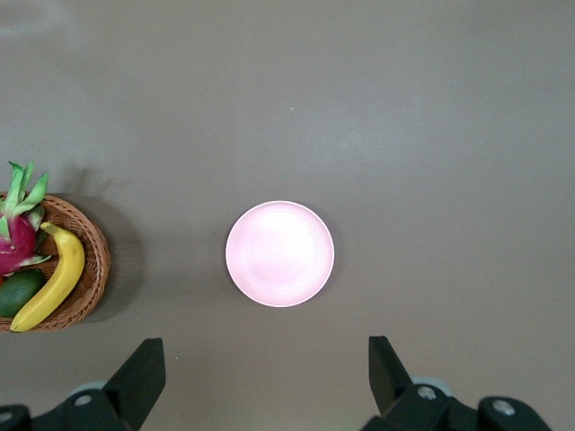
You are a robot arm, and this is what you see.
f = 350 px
If the banana were pushed directly away from the centre of the photo, which way would it move in the image, left or right?
Answer:
Left.
In which direction, left or right, would the dragon fruit at [21, 211] travel across the frame if it were brought toward the middle?
Answer:
Right.
Viewed in portrait after an anticlockwise quarter-turn, does the banana lie toward the top or bottom?
Answer:
Bottom.
